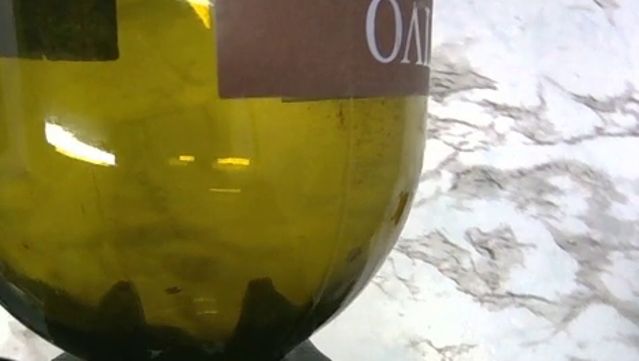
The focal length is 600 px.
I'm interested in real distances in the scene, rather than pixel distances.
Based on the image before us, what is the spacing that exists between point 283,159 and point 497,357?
29.5 cm

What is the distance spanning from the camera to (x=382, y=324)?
33.7cm

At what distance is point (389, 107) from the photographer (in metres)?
0.092

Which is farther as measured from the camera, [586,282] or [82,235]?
[586,282]

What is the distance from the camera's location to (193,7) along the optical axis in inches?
2.85

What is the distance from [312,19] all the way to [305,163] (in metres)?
0.019

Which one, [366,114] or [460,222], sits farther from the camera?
[460,222]

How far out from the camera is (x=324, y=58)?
0.268 ft

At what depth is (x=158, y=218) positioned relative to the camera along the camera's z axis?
7.5 cm

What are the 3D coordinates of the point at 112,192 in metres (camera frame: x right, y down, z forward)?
(-0.027, 0.001, 0.074)

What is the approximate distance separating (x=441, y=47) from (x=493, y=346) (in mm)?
166

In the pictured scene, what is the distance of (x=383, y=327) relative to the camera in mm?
337

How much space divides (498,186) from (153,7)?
0.293 metres

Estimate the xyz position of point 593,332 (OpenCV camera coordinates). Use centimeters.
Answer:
(14.5, 8.3, 33.8)

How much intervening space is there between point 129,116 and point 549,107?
306 mm

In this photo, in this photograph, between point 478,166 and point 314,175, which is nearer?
point 314,175

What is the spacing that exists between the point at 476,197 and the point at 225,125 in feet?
0.925

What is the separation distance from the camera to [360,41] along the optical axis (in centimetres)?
8.6

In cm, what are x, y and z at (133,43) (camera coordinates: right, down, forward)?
(-2.3, -1.7, 7.1)

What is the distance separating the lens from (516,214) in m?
0.340

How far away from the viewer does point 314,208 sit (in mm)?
83
